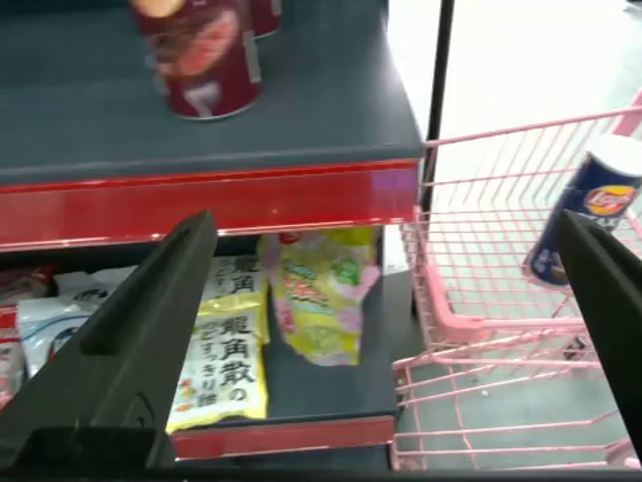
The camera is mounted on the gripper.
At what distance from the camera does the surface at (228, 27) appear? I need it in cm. 25.0
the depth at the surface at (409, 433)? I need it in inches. 34.8
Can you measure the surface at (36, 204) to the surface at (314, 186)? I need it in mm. 157
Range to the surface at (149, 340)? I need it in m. 0.088
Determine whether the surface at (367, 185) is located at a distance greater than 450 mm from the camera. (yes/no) No.
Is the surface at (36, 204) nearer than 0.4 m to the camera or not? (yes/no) Yes.
